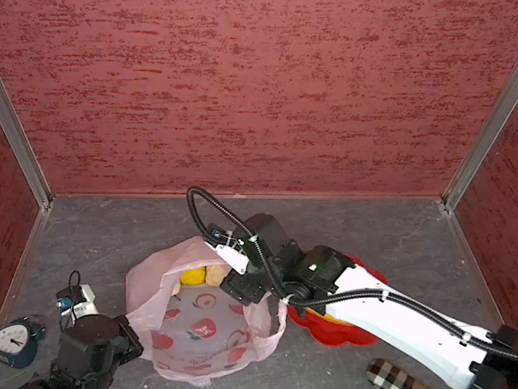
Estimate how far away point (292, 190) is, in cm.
126.1
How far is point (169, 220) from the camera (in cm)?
118.8
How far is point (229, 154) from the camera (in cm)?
115.1
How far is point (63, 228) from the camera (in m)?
1.17
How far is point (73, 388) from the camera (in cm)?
53.3
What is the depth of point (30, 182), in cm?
120.1
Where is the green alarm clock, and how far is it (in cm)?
(14, 342), 90.3 cm
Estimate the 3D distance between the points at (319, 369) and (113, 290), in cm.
51.7
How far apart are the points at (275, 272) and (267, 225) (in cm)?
6.5
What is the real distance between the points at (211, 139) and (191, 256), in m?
0.38
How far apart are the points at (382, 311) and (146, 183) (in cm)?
88.4
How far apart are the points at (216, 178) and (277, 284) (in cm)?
69.6
